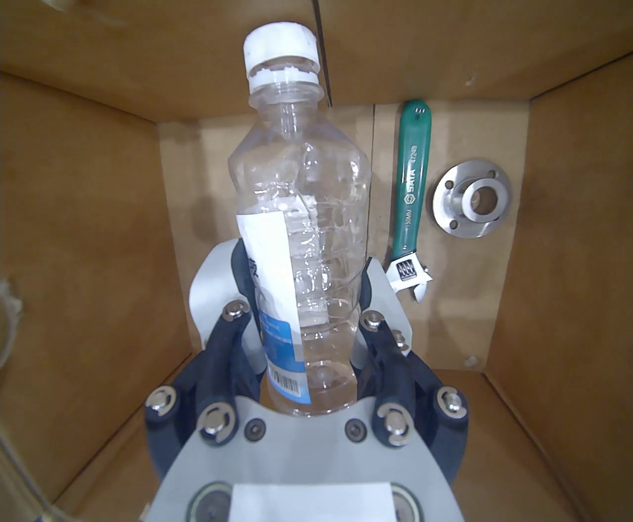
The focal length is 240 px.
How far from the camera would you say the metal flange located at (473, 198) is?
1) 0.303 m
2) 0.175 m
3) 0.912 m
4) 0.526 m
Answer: 2
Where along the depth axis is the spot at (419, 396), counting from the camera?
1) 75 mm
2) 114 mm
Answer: 1
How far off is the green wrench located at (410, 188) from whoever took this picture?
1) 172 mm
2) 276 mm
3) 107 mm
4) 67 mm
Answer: 1
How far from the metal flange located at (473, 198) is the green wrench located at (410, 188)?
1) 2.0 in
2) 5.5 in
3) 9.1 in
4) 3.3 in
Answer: 1
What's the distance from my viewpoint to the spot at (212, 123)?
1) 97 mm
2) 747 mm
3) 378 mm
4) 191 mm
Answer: 4
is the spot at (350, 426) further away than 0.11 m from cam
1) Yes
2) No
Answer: 2
